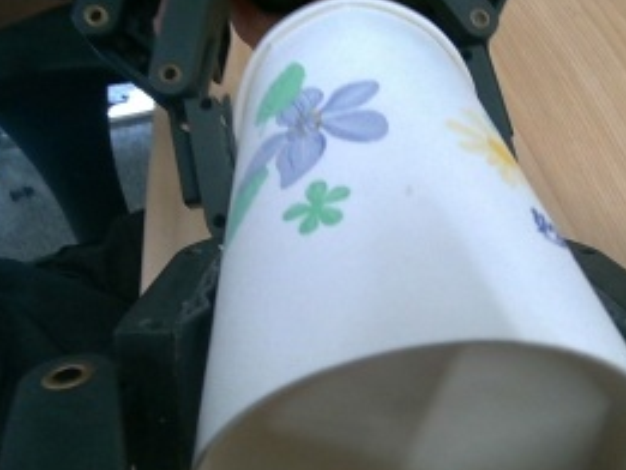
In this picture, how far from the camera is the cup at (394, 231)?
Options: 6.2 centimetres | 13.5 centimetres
6.2 centimetres
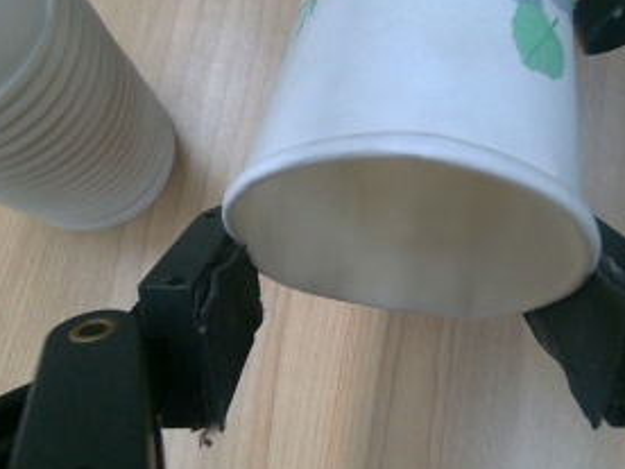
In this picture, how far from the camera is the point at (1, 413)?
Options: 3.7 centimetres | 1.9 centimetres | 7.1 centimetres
7.1 centimetres
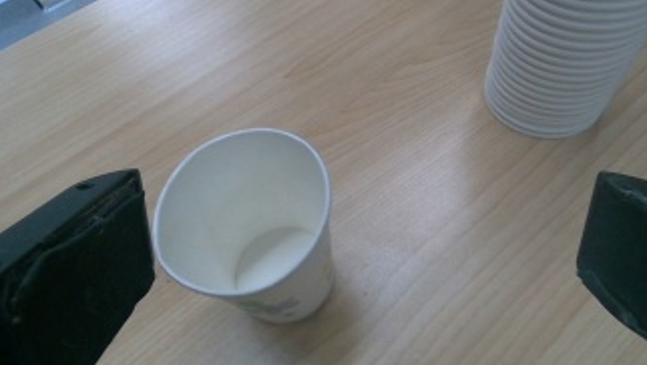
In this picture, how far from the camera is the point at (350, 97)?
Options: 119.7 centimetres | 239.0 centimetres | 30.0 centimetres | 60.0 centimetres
30.0 centimetres
